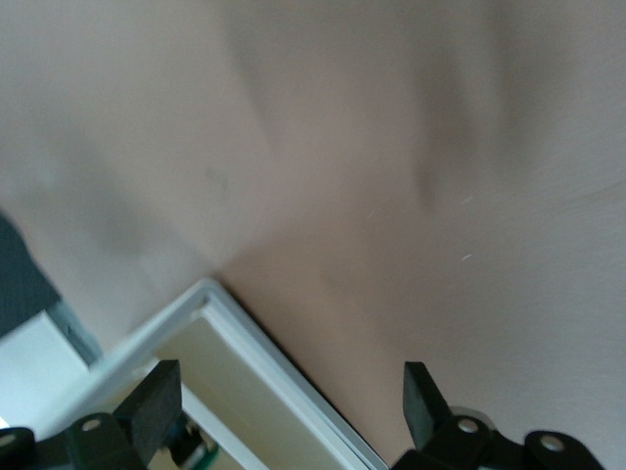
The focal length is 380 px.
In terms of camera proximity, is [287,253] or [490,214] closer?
[490,214]

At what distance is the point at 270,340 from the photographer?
14.61 inches

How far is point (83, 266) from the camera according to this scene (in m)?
0.52

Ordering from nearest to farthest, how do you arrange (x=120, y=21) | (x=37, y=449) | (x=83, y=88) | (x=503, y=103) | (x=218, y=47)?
(x=37, y=449) < (x=503, y=103) < (x=218, y=47) < (x=120, y=21) < (x=83, y=88)

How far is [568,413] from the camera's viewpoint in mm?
233

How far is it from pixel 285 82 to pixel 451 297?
159 millimetres

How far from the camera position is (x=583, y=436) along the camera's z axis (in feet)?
0.78

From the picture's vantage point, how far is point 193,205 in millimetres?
315

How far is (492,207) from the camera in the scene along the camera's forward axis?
18.7 cm

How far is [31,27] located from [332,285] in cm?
30.8

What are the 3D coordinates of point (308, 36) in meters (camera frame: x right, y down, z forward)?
(-0.004, -0.101, 0.188)

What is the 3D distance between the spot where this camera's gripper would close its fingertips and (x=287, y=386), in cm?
20.6

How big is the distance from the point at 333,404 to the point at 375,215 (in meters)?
0.24

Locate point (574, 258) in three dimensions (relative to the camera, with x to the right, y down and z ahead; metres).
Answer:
(0.124, 0.009, 0.180)

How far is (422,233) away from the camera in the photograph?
216 millimetres

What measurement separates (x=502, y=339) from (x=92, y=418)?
214 millimetres

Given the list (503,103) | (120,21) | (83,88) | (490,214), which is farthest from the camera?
(83,88)

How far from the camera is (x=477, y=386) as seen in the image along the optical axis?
26.0 cm

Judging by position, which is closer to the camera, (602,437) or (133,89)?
(602,437)

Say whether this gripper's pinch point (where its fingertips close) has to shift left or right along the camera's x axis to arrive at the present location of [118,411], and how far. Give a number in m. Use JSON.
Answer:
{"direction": "left", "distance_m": 0.051}

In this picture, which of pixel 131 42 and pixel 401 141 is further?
pixel 131 42

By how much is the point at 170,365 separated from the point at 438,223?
150 mm

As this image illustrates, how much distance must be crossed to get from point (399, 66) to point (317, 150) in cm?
6.7

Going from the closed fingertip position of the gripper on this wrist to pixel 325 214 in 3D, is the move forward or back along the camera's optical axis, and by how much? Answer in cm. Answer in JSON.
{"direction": "forward", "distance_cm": 8.2}

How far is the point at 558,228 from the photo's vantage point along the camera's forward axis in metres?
0.18

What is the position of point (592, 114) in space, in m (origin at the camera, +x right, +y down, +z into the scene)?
(0.108, -0.049, 0.147)

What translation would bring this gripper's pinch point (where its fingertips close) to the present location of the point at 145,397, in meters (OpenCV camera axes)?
(-0.044, -0.012, -0.044)
